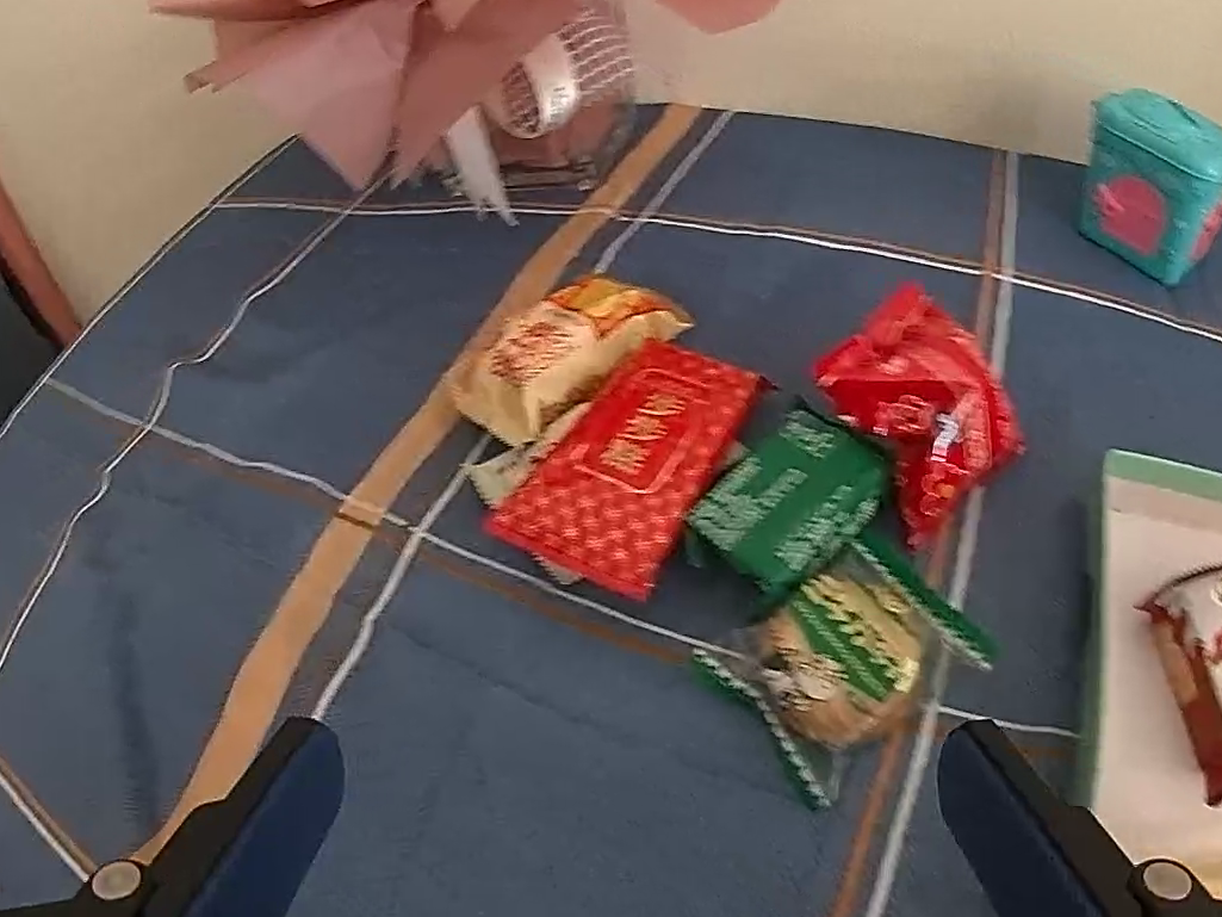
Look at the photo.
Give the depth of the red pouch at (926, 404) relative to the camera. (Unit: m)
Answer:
about 0.237 meters
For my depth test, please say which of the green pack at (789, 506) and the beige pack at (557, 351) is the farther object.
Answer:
the beige pack
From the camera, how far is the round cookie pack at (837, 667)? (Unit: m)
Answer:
about 0.214 meters
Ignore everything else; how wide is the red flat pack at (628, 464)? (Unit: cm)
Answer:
about 5.6 centimeters
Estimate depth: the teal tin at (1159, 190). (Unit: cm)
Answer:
about 28.1 centimeters
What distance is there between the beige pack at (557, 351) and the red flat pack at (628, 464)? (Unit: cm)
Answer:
about 6.4 centimeters
